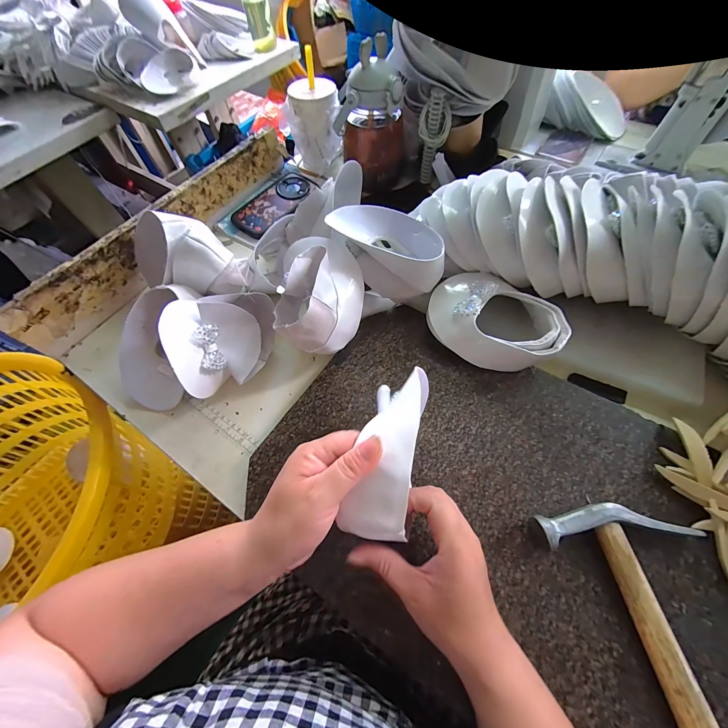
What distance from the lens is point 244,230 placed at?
1.800 feet

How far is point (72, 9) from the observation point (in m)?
0.865

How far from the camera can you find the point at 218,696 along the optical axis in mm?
189

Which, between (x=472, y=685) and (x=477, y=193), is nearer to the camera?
(x=472, y=685)

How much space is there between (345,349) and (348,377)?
41 mm

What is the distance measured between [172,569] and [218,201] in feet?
1.822

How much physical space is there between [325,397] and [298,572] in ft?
0.603

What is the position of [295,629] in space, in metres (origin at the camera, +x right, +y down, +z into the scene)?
(-0.075, 0.290, 0.339)

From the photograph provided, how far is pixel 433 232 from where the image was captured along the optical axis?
0.405 meters

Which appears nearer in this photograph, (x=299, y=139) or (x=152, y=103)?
(x=299, y=139)

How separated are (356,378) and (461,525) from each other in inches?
8.32

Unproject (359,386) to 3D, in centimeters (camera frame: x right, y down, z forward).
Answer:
(-0.6, 2.8, 39.3)

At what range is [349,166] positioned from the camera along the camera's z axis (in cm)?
44.3

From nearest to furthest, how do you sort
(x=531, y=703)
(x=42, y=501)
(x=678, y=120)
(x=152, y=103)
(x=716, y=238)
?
(x=531, y=703) → (x=716, y=238) → (x=678, y=120) → (x=42, y=501) → (x=152, y=103)

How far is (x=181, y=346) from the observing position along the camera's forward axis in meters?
0.328

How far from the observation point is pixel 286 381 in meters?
0.422

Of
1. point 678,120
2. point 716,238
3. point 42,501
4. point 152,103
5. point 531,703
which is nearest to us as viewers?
point 531,703

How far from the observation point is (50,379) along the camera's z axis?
538 millimetres

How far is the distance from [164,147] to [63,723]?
6.355 feet

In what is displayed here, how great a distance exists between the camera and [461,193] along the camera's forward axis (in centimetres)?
39.4

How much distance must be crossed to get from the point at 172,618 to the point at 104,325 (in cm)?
44.1

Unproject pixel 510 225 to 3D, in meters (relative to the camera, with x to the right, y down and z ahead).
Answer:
(0.170, -0.160, 0.359)

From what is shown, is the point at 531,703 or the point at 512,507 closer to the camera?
the point at 531,703
